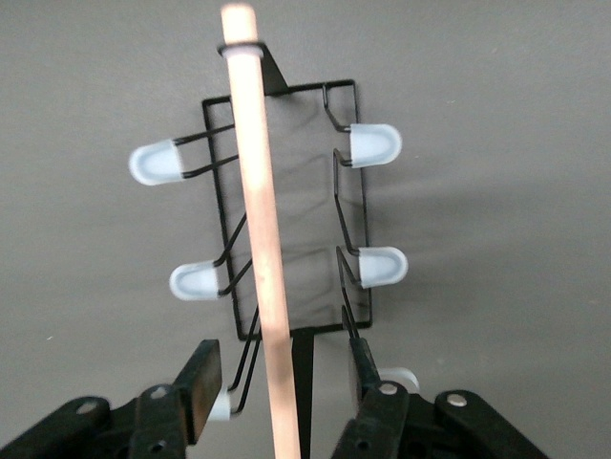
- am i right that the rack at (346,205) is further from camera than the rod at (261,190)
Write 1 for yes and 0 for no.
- 1
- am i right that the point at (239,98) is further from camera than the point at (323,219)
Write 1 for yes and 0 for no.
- 0
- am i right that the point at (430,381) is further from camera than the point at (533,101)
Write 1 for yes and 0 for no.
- 1
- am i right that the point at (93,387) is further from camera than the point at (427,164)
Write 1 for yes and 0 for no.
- 1
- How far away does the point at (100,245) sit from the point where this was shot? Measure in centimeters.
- The depth is 35.6 cm.
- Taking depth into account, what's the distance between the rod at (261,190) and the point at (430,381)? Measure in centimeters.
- Best guess: 32.5 cm.
